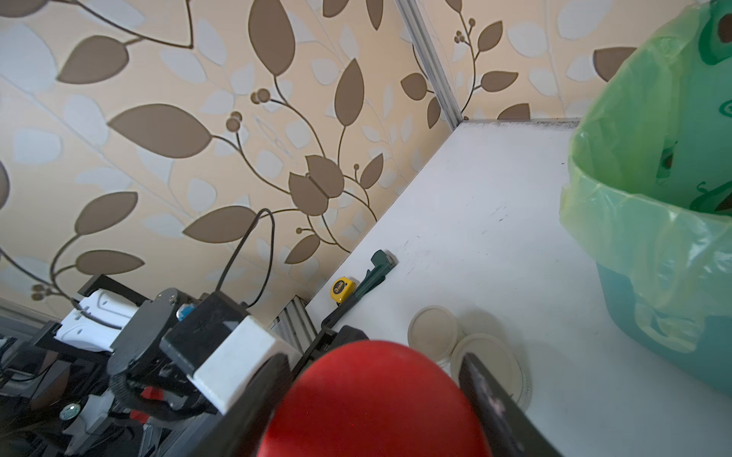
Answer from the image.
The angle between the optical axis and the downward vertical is 56°.
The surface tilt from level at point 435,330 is 3°.
